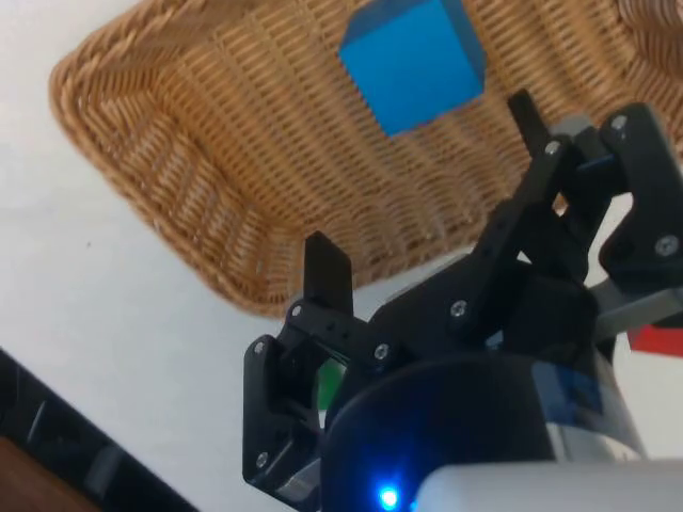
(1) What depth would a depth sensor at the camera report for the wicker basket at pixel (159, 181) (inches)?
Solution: Around 14.7 inches.
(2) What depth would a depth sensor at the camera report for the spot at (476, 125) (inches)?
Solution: Around 14.3 inches.
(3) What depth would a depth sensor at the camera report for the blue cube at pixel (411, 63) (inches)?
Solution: Around 10.0 inches.
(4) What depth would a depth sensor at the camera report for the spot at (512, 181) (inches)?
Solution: Around 13.7 inches.
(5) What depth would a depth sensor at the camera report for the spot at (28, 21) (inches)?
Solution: Around 14.7 inches.
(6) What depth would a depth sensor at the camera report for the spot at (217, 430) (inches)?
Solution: Around 24.5 inches.
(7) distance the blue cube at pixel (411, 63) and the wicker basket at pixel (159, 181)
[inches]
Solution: roughly 7.1 inches
